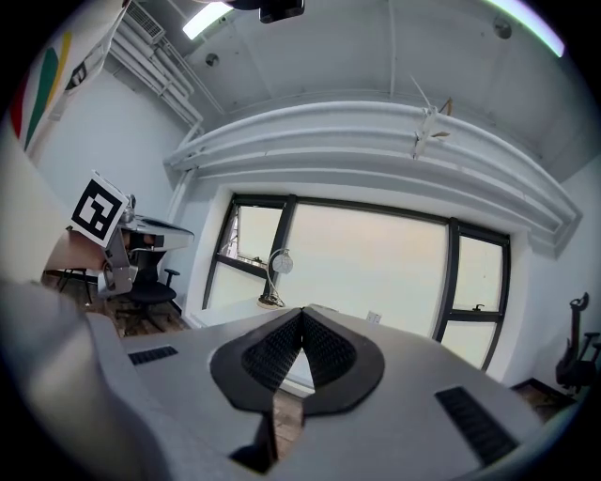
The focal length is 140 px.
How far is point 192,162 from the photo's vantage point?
145.7 cm

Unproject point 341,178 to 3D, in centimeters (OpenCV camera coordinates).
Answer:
(32.8, -52.6, 112.2)

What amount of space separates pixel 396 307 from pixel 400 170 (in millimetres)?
1182

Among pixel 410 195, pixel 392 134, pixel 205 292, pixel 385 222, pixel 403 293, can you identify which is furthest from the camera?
pixel 205 292

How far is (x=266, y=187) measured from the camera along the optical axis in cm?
147.1

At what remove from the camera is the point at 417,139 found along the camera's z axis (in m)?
0.652

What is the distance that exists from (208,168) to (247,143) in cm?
108.7

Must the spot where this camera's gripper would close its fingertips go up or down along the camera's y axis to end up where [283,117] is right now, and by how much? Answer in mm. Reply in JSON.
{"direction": "up", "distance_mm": 883}

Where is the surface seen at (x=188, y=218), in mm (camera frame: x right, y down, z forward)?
(-1621, -307, 1679)

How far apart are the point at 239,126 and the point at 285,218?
94.7cm

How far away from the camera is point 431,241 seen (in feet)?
3.499

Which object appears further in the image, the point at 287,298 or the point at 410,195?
the point at 287,298

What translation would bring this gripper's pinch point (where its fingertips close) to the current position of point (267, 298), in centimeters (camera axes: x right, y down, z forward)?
(-23.9, 35.2, 82.1)

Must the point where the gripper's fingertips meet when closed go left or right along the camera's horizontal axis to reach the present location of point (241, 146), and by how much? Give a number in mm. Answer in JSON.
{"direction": "left", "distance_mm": 564}

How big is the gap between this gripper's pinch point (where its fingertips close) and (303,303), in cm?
132.2

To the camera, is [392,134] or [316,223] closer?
[392,134]

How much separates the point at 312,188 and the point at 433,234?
4.118 feet

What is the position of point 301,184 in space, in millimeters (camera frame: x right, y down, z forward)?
(-7, -510, 1252)

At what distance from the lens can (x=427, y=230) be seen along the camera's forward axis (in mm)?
1097

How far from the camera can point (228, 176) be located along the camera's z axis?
158.2 cm

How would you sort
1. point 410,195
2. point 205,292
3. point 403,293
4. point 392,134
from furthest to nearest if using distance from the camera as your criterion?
point 205,292, point 403,293, point 410,195, point 392,134

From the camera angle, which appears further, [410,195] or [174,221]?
[174,221]

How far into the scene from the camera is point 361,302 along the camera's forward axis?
1156mm

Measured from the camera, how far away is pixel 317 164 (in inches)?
47.92

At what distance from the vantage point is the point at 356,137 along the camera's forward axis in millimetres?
819

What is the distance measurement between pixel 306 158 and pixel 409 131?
0.875 meters

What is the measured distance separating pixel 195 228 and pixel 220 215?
1.179 ft
